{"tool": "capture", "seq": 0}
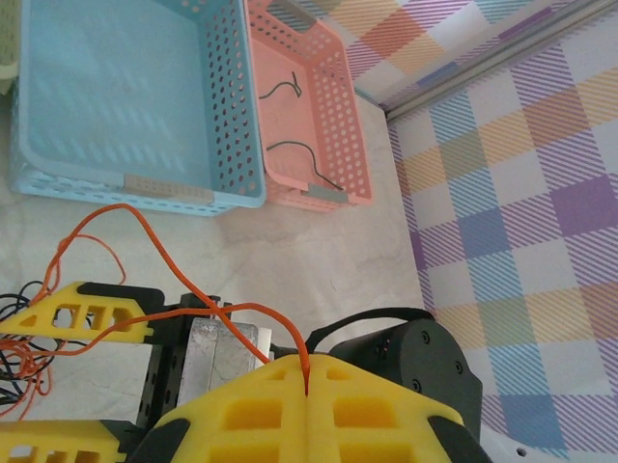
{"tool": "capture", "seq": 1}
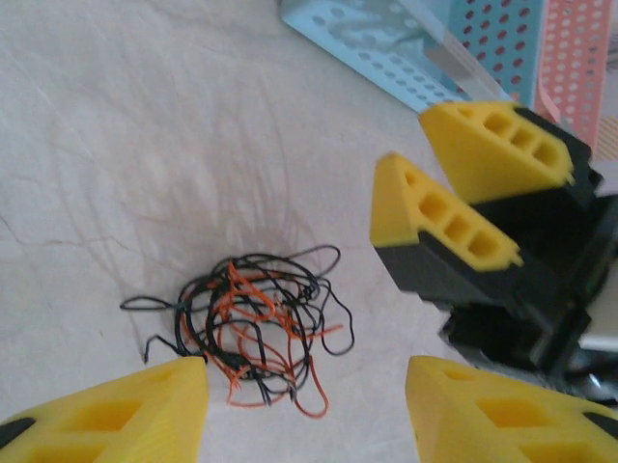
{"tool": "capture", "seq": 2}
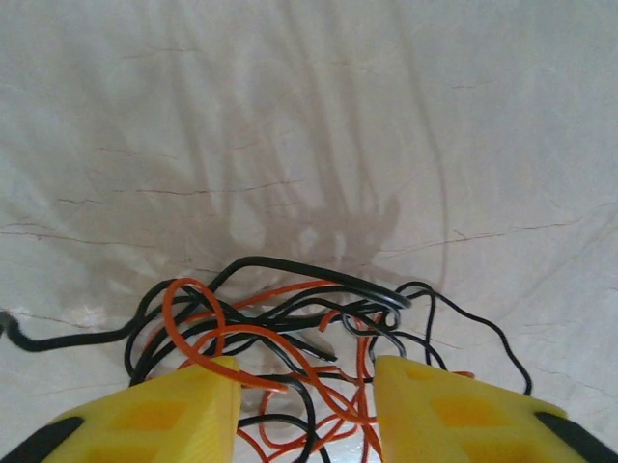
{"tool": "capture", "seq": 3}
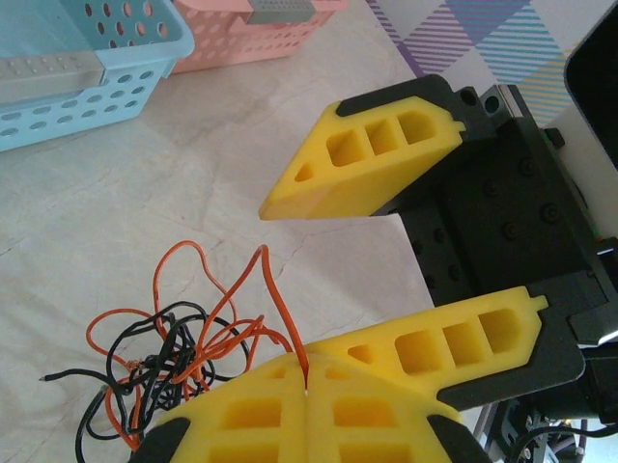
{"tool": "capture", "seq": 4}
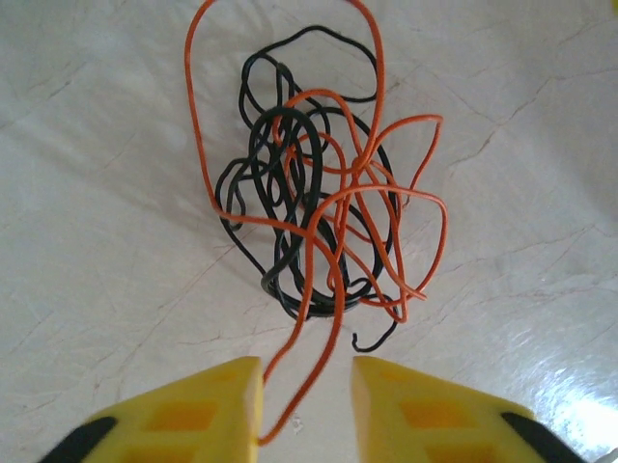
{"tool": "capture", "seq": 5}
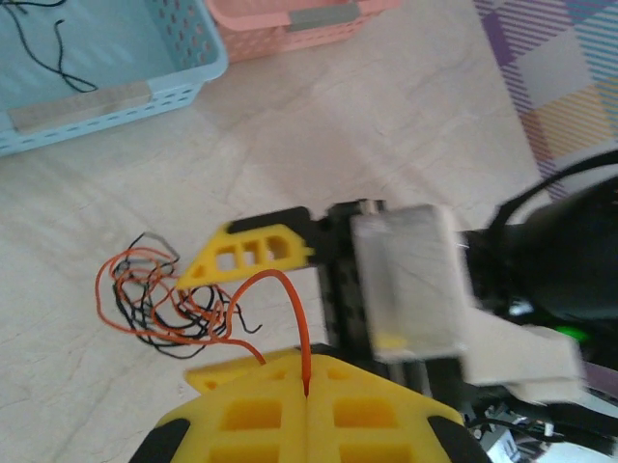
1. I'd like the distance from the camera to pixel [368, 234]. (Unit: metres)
0.103 metres
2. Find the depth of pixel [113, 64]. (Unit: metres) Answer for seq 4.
0.128 metres
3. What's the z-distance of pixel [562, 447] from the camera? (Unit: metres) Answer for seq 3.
0.437 metres
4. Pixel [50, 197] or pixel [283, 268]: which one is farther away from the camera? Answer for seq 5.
pixel [50, 197]
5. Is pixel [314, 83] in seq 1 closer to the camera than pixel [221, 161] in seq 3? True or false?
true
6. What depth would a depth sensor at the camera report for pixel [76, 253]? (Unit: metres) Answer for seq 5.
0.287 metres
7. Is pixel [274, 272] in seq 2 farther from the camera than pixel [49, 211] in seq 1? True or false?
false
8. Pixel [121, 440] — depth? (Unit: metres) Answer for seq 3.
0.195 metres
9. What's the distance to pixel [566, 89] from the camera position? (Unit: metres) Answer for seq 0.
0.684 metres
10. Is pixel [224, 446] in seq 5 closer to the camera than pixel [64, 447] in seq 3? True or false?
true
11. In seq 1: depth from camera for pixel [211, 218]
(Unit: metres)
0.212 metres
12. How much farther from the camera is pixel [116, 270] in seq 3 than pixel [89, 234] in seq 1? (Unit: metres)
0.055 metres
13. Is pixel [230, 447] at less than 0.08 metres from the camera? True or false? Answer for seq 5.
true
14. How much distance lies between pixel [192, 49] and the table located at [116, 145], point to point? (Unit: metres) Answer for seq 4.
0.043 metres
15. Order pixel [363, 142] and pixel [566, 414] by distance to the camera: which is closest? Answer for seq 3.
pixel [363, 142]
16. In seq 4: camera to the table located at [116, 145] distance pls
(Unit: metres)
0.133 metres
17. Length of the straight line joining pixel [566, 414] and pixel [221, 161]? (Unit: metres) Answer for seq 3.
0.430 metres
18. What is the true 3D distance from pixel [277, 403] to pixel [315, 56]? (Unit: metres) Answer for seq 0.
0.646 metres
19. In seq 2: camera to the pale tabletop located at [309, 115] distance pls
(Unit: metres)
0.104 metres
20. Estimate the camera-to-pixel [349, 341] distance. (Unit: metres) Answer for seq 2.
0.135 metres
